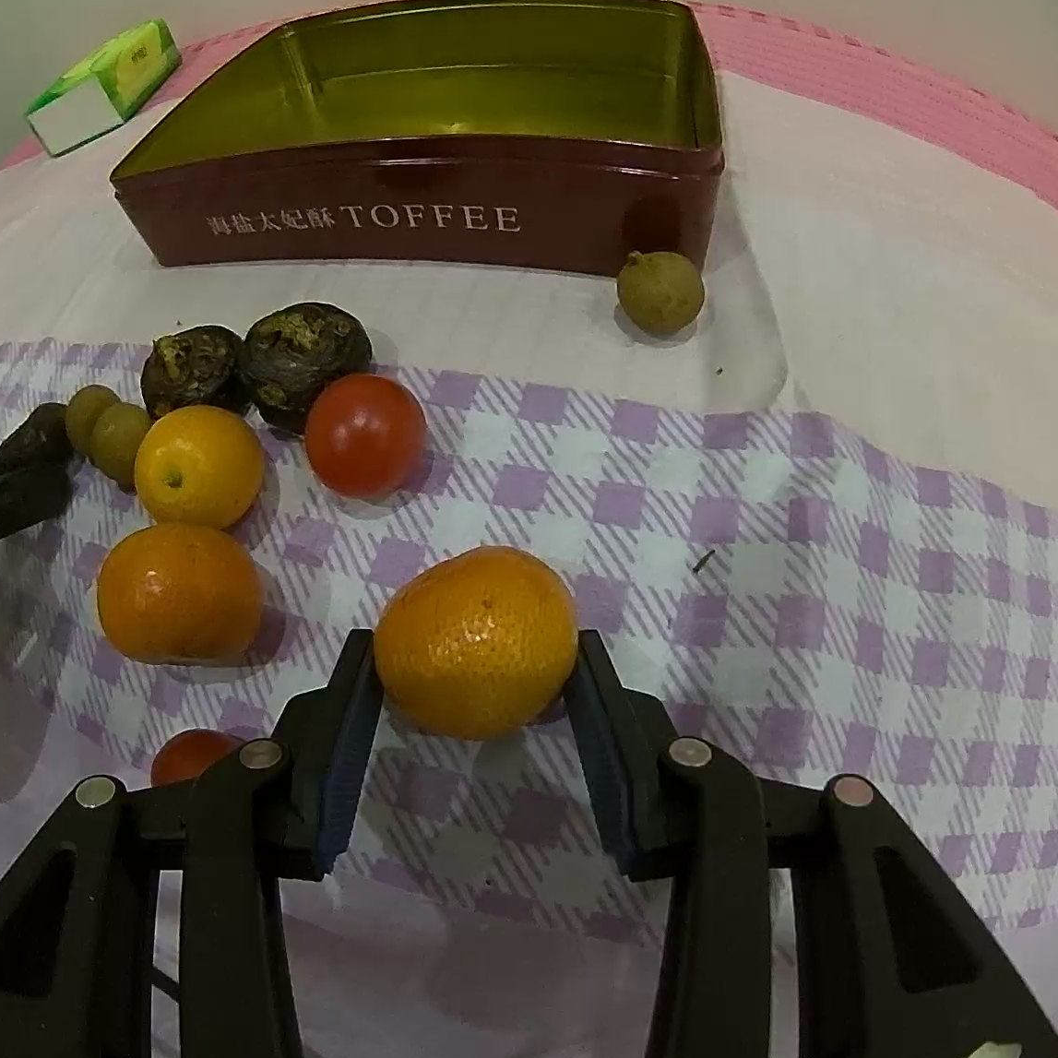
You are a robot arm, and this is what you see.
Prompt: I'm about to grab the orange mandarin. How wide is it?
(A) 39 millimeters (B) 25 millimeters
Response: (A) 39 millimeters

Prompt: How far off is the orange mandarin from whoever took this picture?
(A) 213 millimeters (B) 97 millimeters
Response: (B) 97 millimeters

